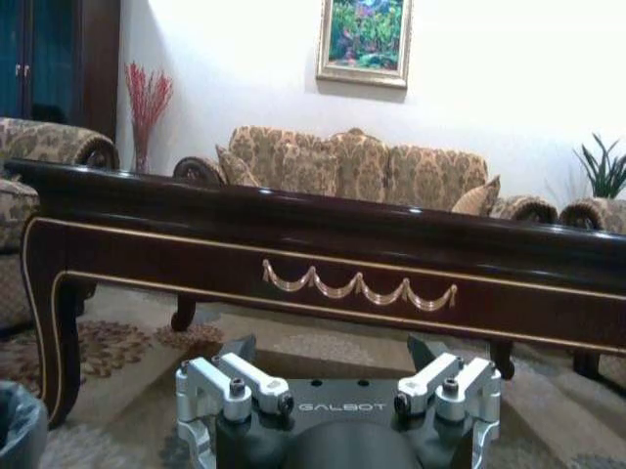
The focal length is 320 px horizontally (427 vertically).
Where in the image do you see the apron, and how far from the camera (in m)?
(356, 283), 0.740 m

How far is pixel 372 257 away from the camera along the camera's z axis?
73.5cm

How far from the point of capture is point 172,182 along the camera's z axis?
2.371ft

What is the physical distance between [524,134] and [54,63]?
152.69 inches

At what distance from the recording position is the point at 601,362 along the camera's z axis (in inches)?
57.52

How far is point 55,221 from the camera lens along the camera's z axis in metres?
0.777

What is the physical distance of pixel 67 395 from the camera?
814 mm

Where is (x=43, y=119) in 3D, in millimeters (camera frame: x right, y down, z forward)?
(-2208, -731, 2550)

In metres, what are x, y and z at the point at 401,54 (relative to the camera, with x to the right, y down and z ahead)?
(0.723, -1.180, 2.673)

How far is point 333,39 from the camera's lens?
8.906ft

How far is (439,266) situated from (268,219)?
0.403 m

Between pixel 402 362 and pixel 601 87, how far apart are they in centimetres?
263.0

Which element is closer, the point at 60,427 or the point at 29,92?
the point at 60,427

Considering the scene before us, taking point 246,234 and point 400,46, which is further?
point 400,46

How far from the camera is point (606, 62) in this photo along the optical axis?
2566 millimetres

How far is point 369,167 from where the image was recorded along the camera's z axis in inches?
96.59

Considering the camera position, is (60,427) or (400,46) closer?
(60,427)

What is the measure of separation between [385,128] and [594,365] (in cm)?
184.6
